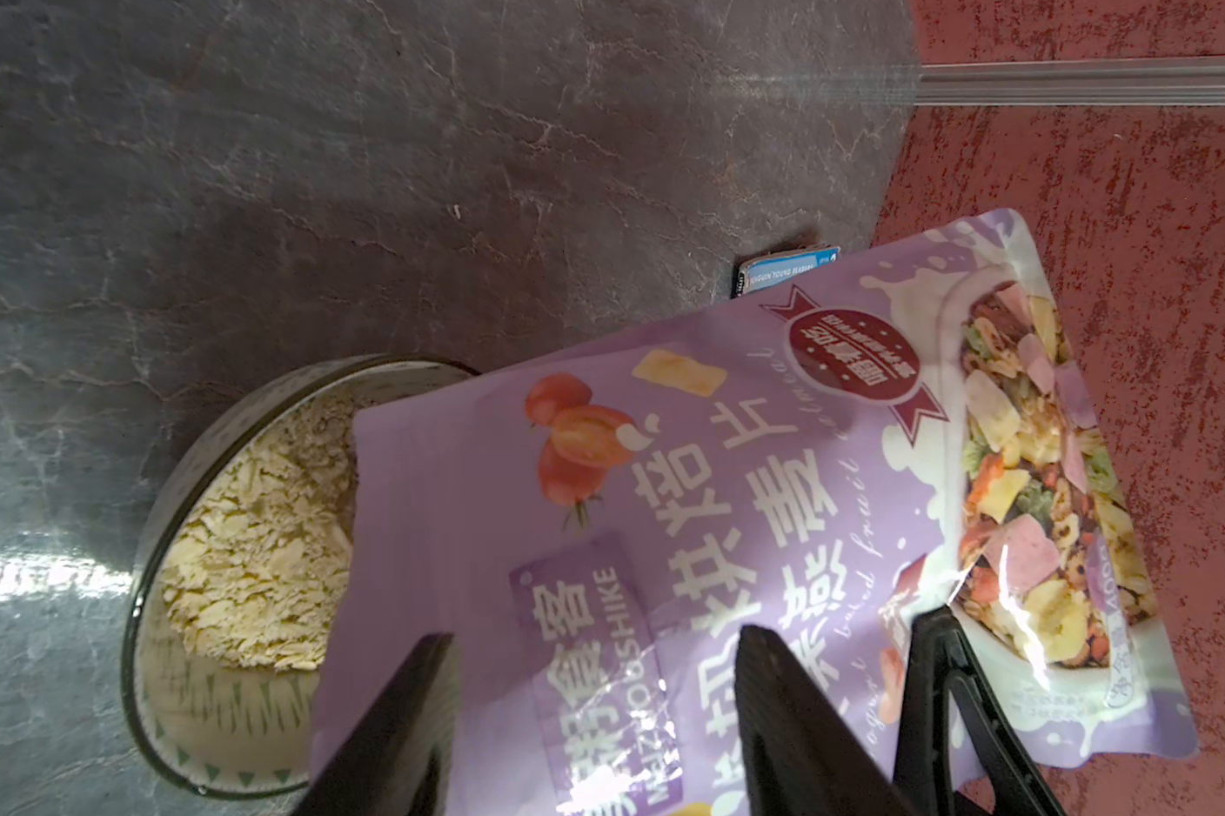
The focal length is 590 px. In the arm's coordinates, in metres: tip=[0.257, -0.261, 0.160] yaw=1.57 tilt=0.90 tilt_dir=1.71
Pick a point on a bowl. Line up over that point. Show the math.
Bowl: at (218, 720)
Where the gripper would land: (289, 439)
Error right in the image ≈ -0.032 m
Error up in the image ≈ -0.064 m
Image right, in the arm's axes = (cos(yaw), sin(yaw)) = (cos(1.57), sin(1.57)) = (0.001, 1.000)
Image up, in the arm's axes = (-sin(yaw), cos(yaw)) = (-1.000, 0.001)
Move = error right × image right + error up × image up = -0.032 × (0.001, 1.000) + (-0.064) × (-1.000, 0.001) = (0.064, -0.032) m
Target = tip + move = (0.257, -0.261) + (0.064, -0.032) = (0.321, -0.293) m
Length of the move = √(0.064² + (-0.032)²) = 0.072 m
Lined up to begin with (within 0.02 m)? 0.072 ≥ 0.02, so no
